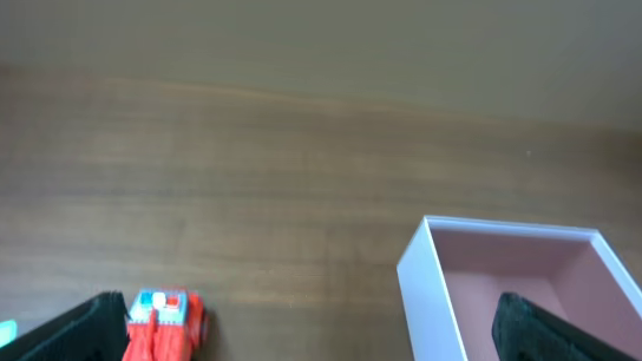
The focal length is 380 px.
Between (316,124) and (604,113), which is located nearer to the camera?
(316,124)

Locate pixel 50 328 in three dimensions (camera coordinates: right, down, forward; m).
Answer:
(-0.051, 0.028, 0.071)

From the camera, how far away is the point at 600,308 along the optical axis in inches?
15.03

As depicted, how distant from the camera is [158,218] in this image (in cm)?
43.0

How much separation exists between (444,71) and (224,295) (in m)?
0.49

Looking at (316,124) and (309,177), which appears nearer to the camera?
(309,177)

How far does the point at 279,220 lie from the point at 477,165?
1.080 feet

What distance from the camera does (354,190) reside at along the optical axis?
513 mm

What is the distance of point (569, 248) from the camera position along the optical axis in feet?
1.33

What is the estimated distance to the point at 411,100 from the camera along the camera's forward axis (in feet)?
2.19

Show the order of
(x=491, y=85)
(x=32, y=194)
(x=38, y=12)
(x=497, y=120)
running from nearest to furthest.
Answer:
1. (x=32, y=194)
2. (x=38, y=12)
3. (x=491, y=85)
4. (x=497, y=120)

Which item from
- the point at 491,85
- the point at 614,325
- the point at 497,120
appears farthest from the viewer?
the point at 497,120

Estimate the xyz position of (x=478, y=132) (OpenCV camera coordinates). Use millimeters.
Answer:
(269, -82, 659)

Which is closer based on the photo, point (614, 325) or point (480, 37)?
point (614, 325)

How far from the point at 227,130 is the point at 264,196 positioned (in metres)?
0.14

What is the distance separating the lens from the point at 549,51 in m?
0.61

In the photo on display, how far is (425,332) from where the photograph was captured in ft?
1.14

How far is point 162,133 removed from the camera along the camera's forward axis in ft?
1.74

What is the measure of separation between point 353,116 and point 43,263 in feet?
1.51

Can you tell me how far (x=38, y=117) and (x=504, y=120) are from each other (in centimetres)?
74.8

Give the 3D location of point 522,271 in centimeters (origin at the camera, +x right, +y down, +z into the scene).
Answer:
(23.0, 10.4, 44.1)

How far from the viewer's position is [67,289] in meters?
0.36

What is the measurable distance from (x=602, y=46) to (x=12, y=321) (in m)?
0.84
